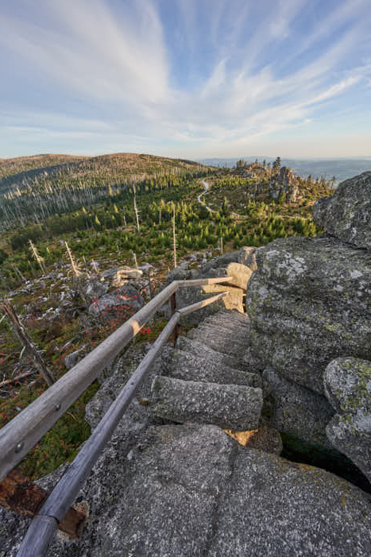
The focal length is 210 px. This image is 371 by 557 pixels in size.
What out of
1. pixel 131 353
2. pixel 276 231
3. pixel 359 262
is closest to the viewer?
pixel 359 262

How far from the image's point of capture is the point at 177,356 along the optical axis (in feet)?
11.6

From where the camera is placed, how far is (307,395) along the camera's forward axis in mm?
3138

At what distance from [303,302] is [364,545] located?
7.95 feet

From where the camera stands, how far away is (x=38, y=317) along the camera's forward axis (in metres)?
19.0

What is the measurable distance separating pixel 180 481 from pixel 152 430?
2.12ft

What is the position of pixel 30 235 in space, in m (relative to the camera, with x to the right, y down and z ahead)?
(-42.25, -11.88, 57.48)

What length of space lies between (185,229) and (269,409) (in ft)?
114

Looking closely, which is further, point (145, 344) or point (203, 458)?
point (145, 344)

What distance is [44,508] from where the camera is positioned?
129 centimetres

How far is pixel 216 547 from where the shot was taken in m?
1.60

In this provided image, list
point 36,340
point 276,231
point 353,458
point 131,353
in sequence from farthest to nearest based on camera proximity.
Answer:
point 276,231
point 36,340
point 131,353
point 353,458

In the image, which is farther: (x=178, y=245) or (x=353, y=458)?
(x=178, y=245)

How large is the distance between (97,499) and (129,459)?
1.26 ft

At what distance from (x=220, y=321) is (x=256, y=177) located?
85305mm

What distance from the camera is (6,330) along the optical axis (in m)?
18.8

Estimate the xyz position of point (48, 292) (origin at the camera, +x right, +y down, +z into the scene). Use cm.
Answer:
(-1660, 156, 2571)

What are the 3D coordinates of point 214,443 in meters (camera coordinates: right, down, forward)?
(0.31, 1.76, 2.27)

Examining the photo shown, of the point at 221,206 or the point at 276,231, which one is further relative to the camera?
the point at 221,206

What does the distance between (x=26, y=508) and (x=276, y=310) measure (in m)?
3.47

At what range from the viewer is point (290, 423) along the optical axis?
2.84 metres

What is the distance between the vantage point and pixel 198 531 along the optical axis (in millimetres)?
1682

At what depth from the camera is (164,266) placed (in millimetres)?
27478
